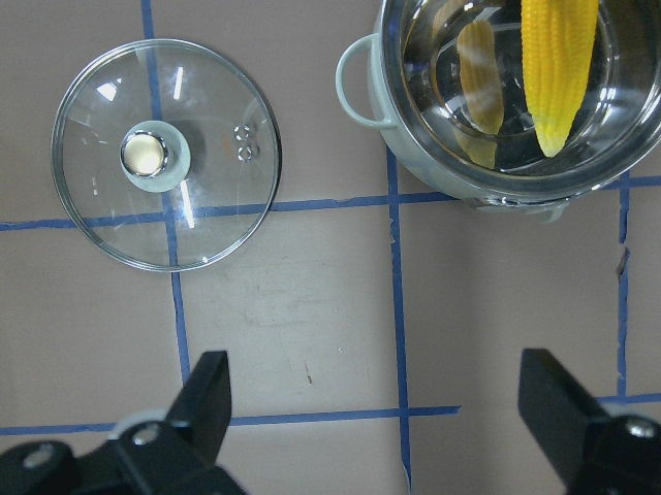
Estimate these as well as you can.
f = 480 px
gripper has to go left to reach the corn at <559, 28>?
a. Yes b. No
b

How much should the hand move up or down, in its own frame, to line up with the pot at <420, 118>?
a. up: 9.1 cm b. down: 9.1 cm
a

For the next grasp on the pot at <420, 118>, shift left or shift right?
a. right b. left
a

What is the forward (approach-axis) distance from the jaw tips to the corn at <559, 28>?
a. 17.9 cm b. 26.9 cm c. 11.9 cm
a

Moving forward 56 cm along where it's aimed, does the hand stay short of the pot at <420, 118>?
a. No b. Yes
a

